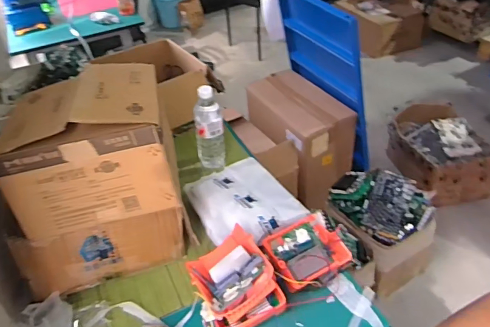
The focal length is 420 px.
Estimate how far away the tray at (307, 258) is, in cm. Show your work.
Edge pixels: (275, 271), (336, 231)
Actual size ≈ 13.9 cm
Size in pixels = √((336 - 275)² + (271 - 231)²) = 73 px
Distance = focal length × actual size / size in pixels = 420 × 13.9 / 73 = 80.0 cm
